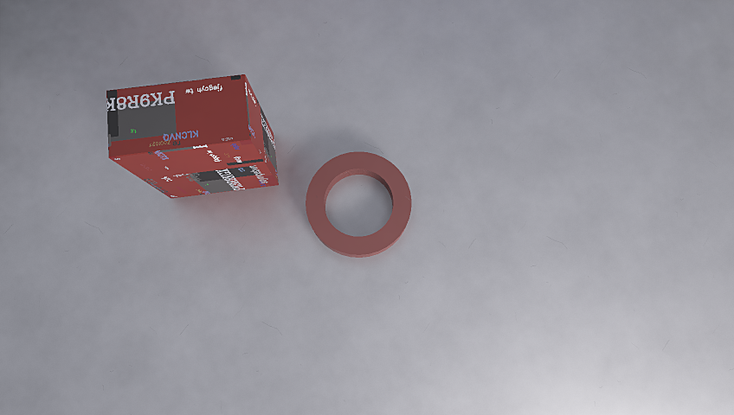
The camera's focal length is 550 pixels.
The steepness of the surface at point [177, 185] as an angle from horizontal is 90°.
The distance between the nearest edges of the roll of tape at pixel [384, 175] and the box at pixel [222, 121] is 1.5 inches.
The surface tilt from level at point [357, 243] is 0°.
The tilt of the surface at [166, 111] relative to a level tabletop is 0°.
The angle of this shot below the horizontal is 78°.
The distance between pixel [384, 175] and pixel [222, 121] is 7.8 inches.
